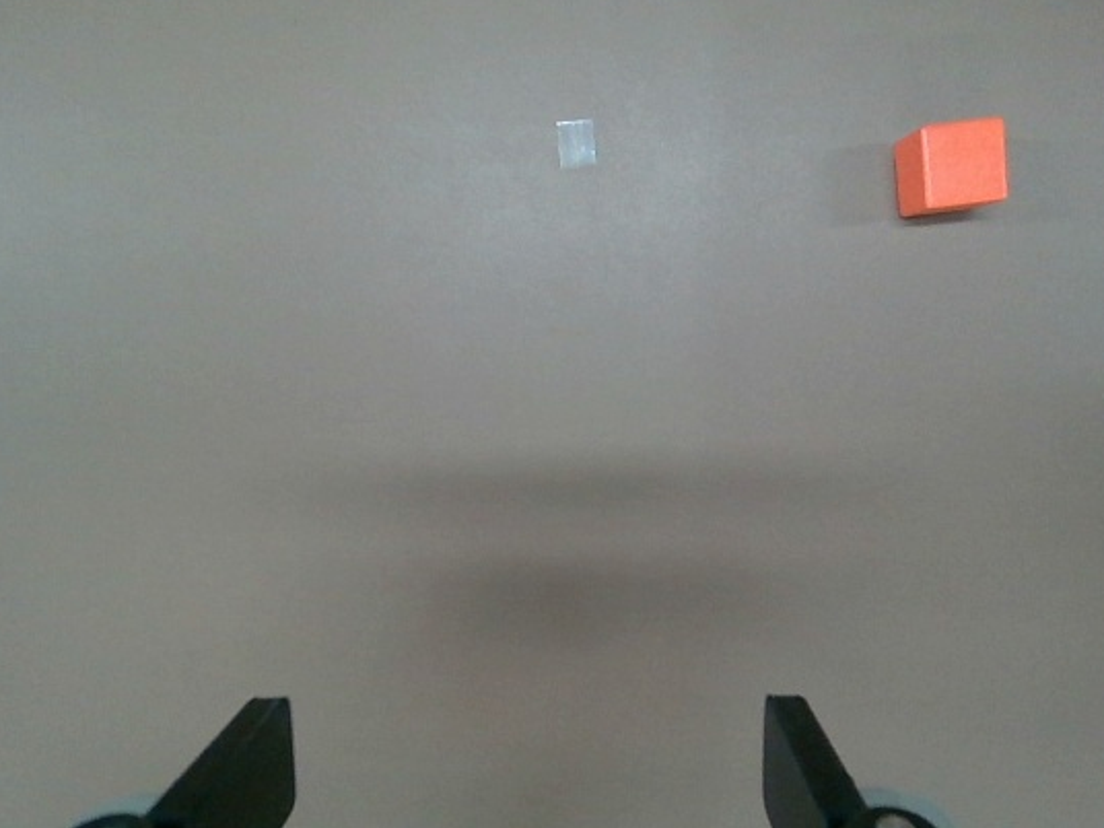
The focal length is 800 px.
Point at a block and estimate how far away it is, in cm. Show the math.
Position in the image: (952, 169)
Edge pixels: (946, 122), (956, 210)
Size in pixels = sqrt((956 - 946)**2 + (210 - 122)**2) = 89 px
Real size ~ 5.3 cm
Distance from the camera = focal length * real size / size in pixels = 800 * 5.3 / 89 = 47.6 cm
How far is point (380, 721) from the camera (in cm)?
59.2
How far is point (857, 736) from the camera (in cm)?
57.9
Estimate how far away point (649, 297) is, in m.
0.54
